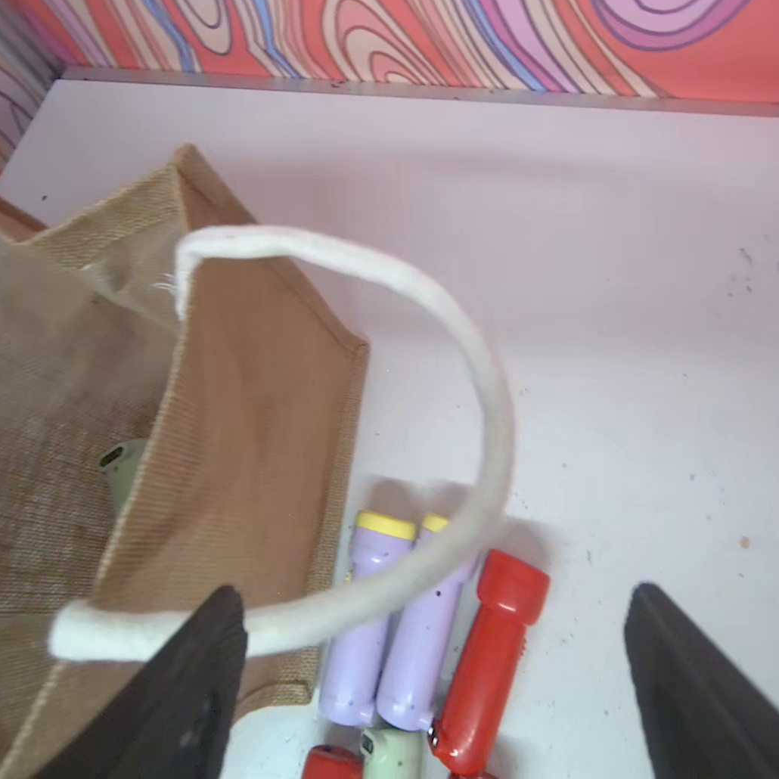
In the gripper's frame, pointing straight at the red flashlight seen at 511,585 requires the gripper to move down.
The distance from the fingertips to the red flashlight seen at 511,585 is 27.3 centimeters.
